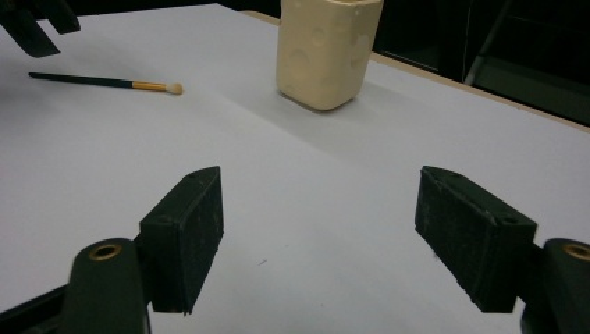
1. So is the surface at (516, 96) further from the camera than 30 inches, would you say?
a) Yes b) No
a
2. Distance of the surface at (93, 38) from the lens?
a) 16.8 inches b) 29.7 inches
a
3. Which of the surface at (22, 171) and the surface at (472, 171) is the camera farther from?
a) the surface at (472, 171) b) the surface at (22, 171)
a
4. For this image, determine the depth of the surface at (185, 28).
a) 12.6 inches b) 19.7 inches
b
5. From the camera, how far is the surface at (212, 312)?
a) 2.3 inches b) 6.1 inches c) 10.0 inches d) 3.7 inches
b
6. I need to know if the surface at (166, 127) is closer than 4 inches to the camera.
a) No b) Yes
a
